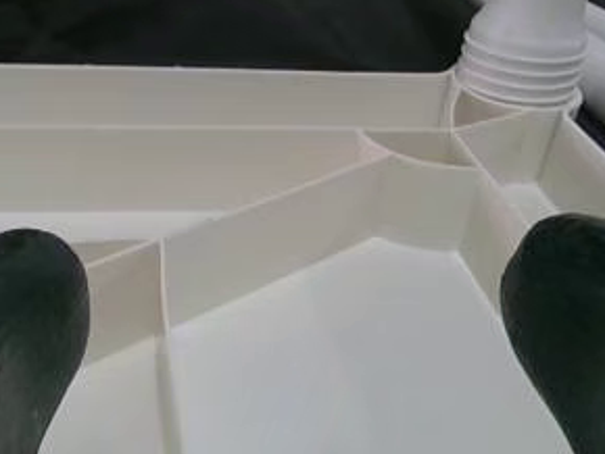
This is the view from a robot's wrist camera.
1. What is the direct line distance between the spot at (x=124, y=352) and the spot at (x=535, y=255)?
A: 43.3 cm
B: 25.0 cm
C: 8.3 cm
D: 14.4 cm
D
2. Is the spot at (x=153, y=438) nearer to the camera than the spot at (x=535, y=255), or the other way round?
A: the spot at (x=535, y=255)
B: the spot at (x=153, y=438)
A
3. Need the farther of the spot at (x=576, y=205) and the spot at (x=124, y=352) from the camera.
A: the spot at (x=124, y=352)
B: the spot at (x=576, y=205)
B
